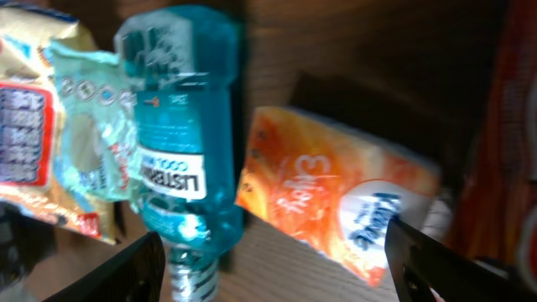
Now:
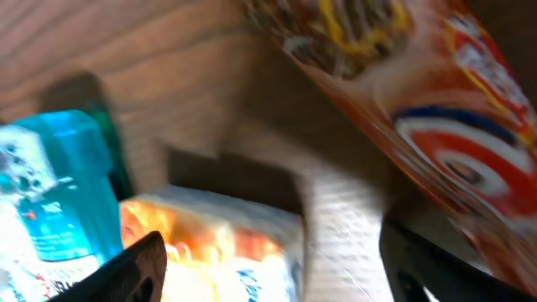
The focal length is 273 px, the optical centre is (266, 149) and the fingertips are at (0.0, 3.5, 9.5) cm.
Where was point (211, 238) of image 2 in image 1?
[356, 158]
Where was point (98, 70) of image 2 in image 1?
out of view
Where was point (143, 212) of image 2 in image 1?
[281, 121]
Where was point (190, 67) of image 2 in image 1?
out of view
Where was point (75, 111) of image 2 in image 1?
[218, 14]
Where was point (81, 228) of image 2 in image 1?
[199, 127]
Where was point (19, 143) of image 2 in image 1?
[172, 27]
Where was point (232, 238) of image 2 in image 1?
[379, 163]
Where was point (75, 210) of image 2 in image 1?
[199, 108]
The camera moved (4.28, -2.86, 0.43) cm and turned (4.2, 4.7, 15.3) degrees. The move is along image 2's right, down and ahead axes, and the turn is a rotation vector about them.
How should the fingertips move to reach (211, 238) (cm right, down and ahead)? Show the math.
Match in image 1: (356, 158)
Lens distortion: small
With the camera's turn undone = (356, 158) rotated by (-4.2, -4.7, -15.3) degrees = (334, 157)
Disparity in x = 334 - 211 = 123 px
Pixels from centre = 334 - 266 = 68 px
Depth = (focal length · move right - pixels from centre · move ahead) / disparity = (273 · 4.28 - 68 · 0.43) / 123 = (1168.44 - 29.24) / 123 = 1139.2 / 123 = 9.3 cm
Right of the camera = (x - centre x) · depth / focal length = (211 - 266) · 9.3 / 273 = -1.9 cm
Down from the camera = (y - centre y) · depth / focal length = (238 - 149) · 9.3 / 273 = 3.0 cm
Offset = (right, down, depth) - fingertips = (-1.9, 3.0, 9.3) - (0.0, 3.5, 9.5) = (-1.9, -0.5, -0.2) cm
Is that point where the fingertips would close? yes
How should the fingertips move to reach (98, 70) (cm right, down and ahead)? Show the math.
Match in image 1: out of view, so can't triangulate
Estimated depth ≈ 13.2 cm
Right of the camera = (x - centre x) · depth / focal length = (98 - 266) · 13.2 / 273 = -8.1 cm
Down from the camera = (y - centre y) · depth / focal length = (70 - 149) · 13.2 / 273 = -3.8 cm
Offset = (right, down, depth) - fingertips = (-8.1, -3.8, 13.2) - (0.0, 3.5, 9.5) = (-8.1, -7.3, 3.7) cm
Is that point where the fingertips would close? no
